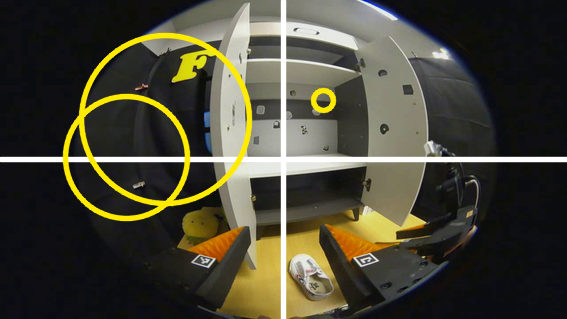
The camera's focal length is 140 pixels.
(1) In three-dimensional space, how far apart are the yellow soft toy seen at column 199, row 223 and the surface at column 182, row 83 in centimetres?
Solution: 88.4 cm.
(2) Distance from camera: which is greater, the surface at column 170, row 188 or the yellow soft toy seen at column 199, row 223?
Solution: The surface at column 170, row 188.
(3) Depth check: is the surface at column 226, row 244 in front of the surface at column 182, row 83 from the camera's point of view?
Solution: Yes.
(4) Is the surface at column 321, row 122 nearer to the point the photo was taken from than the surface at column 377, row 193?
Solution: No.
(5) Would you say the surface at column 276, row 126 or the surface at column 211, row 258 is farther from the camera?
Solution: The surface at column 276, row 126.
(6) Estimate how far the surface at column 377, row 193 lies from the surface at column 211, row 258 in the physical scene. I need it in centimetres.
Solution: 54.0 cm.
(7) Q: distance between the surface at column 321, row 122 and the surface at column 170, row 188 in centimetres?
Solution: 99.5 cm.
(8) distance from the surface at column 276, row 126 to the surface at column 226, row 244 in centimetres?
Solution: 63.7 cm.
